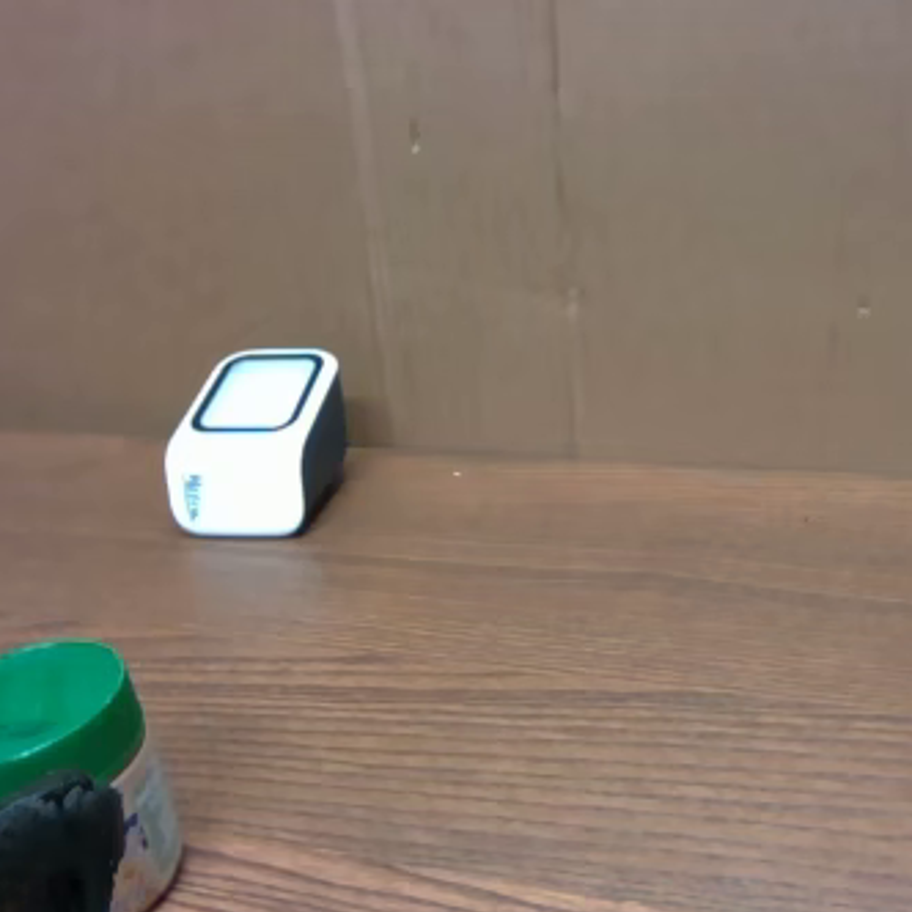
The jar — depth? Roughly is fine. 28 centimetres
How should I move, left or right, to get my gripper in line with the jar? left
